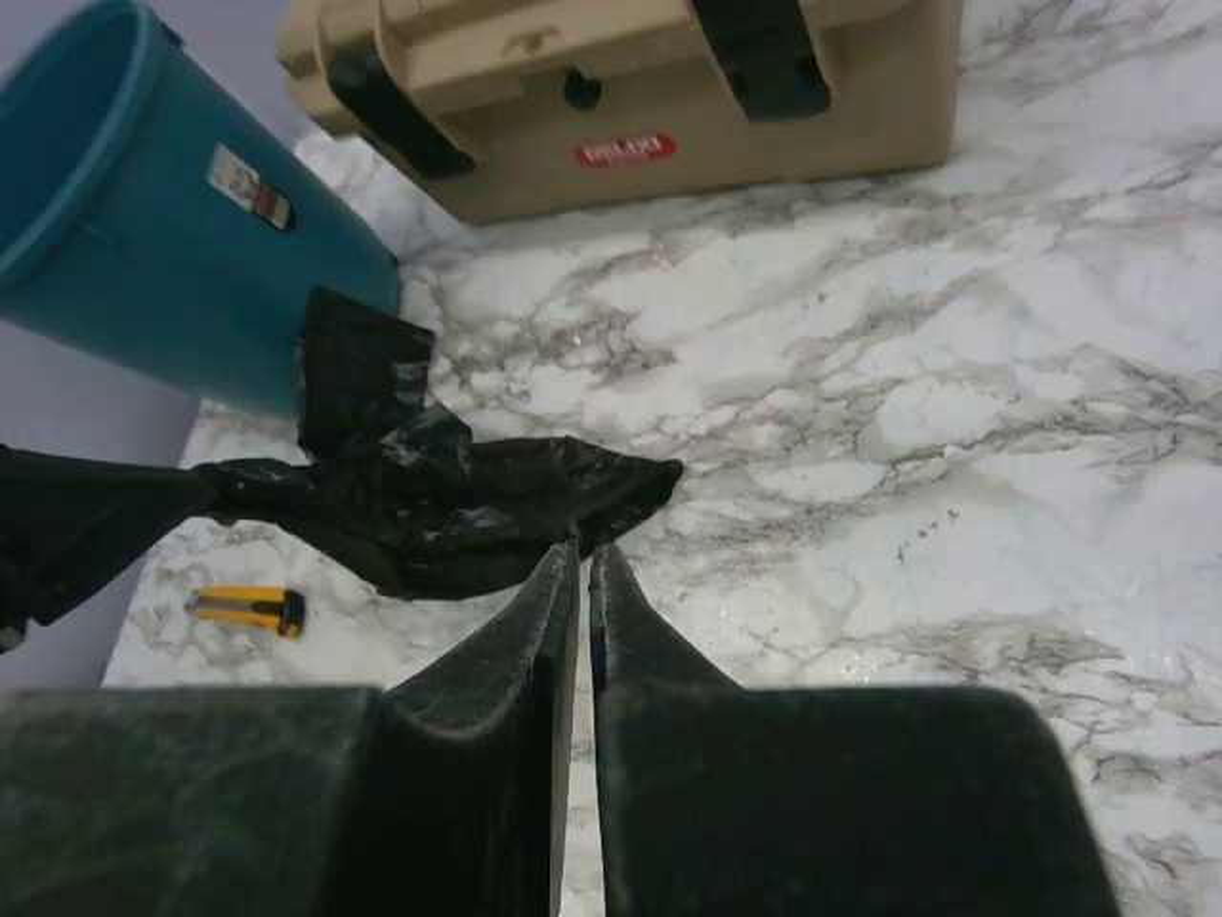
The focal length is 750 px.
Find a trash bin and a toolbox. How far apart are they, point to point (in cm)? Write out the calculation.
Trash bin: pixel (172, 239), depth ≈ 48.0 cm
Toolbox: pixel (516, 106), depth ≈ 49.5 cm
Offset across the image ≈ 24.0 cm
Depth offset = 49.5 − 48.0 = 1.5 cm
Straight-line distance = √(offset across the image² + depth offset²) = √(24.0² + 1.5²) = 24.0 cm
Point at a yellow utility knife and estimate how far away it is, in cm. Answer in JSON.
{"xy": [277, 610], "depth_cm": 60.4}
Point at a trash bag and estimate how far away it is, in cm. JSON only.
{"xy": [434, 514], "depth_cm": 48.1}
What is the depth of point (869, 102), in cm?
43.1
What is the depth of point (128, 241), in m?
0.462
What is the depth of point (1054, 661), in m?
0.363
